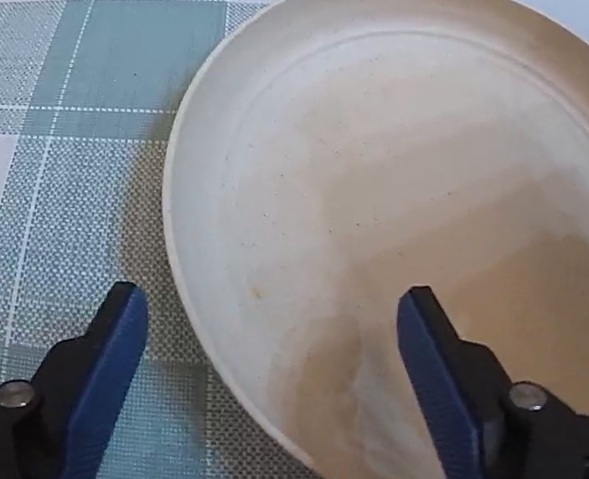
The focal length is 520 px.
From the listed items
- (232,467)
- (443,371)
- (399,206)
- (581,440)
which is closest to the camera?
(581,440)

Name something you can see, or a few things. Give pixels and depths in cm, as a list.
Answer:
- cream plate (440, 221): 20.1 cm

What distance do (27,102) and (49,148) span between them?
0.030 meters

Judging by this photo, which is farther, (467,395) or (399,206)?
(399,206)

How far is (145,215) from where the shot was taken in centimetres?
18.7

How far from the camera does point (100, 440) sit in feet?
0.276

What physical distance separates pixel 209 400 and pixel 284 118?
0.115 meters

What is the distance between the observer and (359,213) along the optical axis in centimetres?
19.8

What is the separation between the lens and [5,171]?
185 millimetres

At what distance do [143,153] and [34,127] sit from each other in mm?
52

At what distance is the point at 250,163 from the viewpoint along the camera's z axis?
195mm

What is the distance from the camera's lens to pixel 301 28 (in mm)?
207

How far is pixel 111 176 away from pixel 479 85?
171 millimetres

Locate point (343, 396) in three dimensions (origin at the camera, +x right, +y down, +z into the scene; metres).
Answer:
(0.016, 0.052, 0.162)

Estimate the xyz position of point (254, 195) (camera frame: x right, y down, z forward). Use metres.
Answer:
(-0.015, -0.017, 0.192)

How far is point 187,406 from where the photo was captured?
0.526 feet

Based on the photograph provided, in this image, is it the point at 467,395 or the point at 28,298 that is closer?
the point at 467,395

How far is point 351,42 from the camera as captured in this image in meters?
0.219
